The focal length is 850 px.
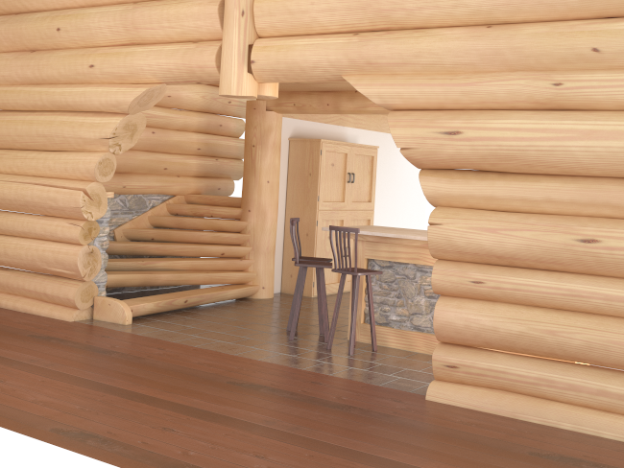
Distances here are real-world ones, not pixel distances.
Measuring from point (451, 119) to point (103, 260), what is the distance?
4.88 m

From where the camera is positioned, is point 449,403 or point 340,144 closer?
point 449,403

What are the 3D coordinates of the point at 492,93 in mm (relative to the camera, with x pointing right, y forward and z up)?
(1498, 7058, 1166)

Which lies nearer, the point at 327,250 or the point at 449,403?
the point at 449,403

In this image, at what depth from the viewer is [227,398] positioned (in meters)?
6.94

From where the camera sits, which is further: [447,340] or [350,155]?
[350,155]

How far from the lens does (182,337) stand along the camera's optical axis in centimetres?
932

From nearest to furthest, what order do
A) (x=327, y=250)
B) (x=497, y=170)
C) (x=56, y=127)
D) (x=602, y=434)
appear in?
(x=602, y=434) < (x=497, y=170) < (x=56, y=127) < (x=327, y=250)

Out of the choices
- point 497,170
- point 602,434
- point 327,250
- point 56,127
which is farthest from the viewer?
point 327,250

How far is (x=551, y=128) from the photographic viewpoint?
6.74 metres

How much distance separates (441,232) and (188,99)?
6574 millimetres

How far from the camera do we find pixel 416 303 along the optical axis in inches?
368

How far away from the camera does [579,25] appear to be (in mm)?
6680

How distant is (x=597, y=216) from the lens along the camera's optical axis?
6757mm

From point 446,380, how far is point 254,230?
564cm

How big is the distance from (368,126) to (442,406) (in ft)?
28.6

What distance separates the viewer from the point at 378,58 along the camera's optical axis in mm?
7586

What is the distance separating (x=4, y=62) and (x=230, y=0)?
12.1 feet

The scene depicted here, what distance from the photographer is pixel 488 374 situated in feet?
23.3

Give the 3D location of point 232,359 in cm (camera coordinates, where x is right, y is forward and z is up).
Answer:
(-78, 838, -122)

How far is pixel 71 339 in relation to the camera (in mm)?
8793

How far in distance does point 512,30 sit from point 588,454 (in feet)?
10.9

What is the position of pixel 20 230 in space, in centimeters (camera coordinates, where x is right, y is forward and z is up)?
(-356, 1030, 4)
